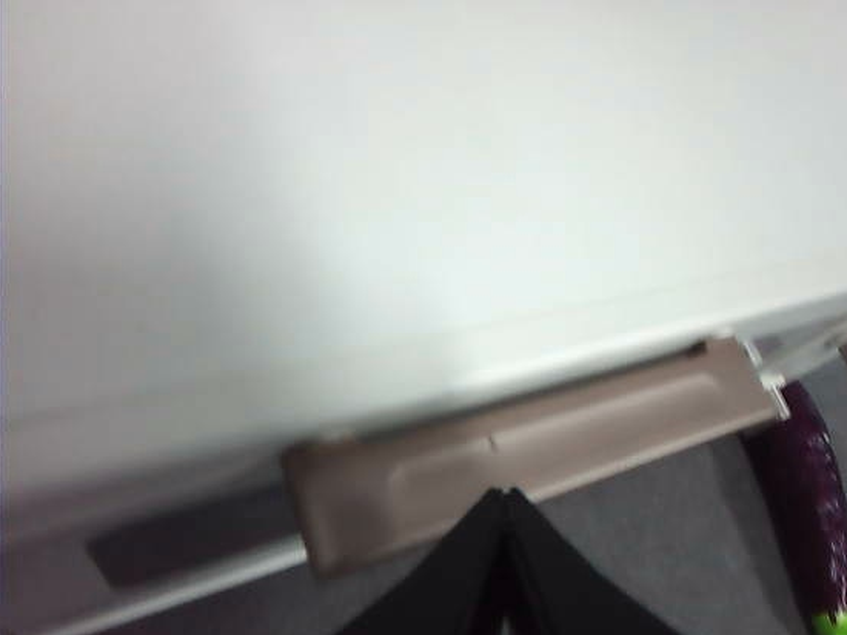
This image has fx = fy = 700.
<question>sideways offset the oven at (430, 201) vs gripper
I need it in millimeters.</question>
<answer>19 millimeters to the left</answer>
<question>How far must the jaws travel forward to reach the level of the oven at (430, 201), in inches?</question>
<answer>2.8 inches</answer>
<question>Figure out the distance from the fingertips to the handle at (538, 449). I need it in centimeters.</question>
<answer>5.0 centimeters</answer>
